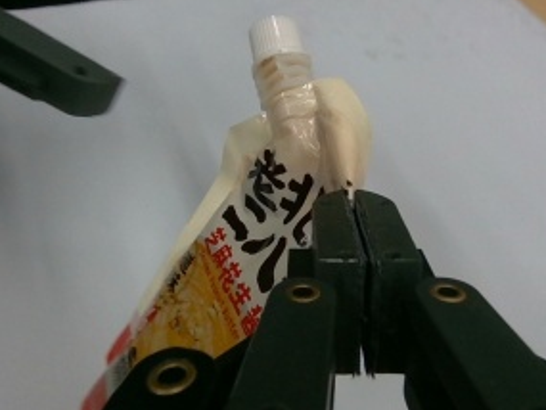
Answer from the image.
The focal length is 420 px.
**The pouch at pixel 215,286 is how far from the camera? No need to be exact. Tell me briefly.**
Depth: 14 cm.

**If you measured from the camera, would the spot at 359,89 or the spot at 77,317 be closer? Tell me briefly.**
Looks like the spot at 77,317.

**Depth to the spot at 8,94, please. No need to be exact. Answer in a sentence.**
It's roughly 28 cm from the lens.

**So is the spot at 37,227 further from the camera than 10 cm, would you say? Reply YES or NO.**
YES

**Is the spot at 474,215 or the spot at 108,58 the nearer one? Tell me briefly.**
Looks like the spot at 474,215.

**Checking: how far is the spot at 539,215 from my camera right now? No need to be exact. Answer in a sentence.**
It's about 24 cm away.

**How far is the spot at 37,227 away from the pouch at pixel 215,286? No need to be exact. Answer in a sentence.**
My estimate is 14 cm.

